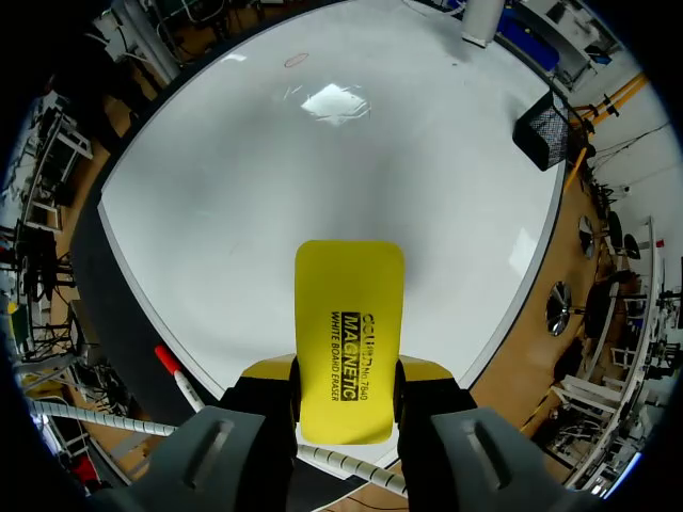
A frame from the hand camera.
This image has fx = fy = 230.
The camera's distance to point (348, 252) comes out to 9.1 cm.
In the real scene, point (213, 176) and the eraser at (348, 319) are separated by 21.6 cm, point to point.
Between point (395, 240) and point (358, 302), the lens is nearest to point (358, 302).
When point (199, 284) and the eraser at (348, 319) are compared by distance to the camera, the closer is the eraser at (348, 319).
The camera is separated from point (213, 176) by 20.0 cm.
